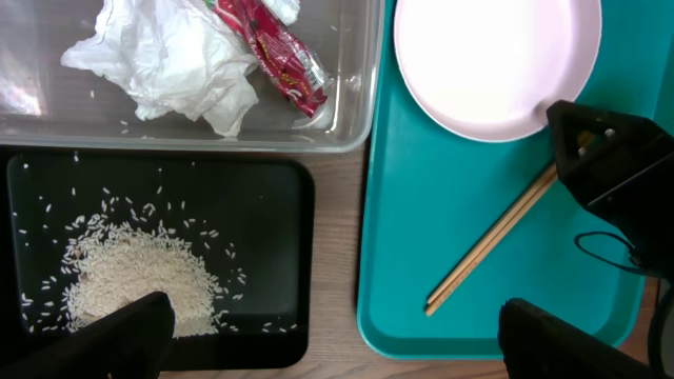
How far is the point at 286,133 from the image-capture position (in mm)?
302

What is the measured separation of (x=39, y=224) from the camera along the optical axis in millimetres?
295

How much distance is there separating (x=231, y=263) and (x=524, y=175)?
0.975 feet

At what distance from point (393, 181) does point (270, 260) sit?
138mm

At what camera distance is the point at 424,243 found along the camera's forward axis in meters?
0.337

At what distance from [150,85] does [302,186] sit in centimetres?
14.4

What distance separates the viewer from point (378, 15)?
7.83 inches

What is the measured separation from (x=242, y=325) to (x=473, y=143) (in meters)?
0.284

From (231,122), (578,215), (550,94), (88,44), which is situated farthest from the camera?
(578,215)

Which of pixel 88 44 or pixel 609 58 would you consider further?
pixel 609 58

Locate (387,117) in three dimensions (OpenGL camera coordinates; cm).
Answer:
(4.4, 6.7, -31.1)

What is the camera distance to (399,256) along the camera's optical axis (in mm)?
337

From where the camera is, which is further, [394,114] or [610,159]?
[394,114]

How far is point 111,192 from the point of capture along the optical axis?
0.973 ft

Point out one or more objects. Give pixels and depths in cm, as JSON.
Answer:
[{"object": "red wrapper", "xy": [275, 53], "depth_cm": 26.0}, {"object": "rice", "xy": [127, 275], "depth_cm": 31.0}, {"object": "black tray", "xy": [264, 212], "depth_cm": 31.6}, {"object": "napkin", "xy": [170, 63], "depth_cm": 24.0}]

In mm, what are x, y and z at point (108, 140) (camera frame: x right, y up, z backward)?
(-163, 36, -242)

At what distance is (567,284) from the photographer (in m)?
0.362

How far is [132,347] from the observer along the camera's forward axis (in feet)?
0.252
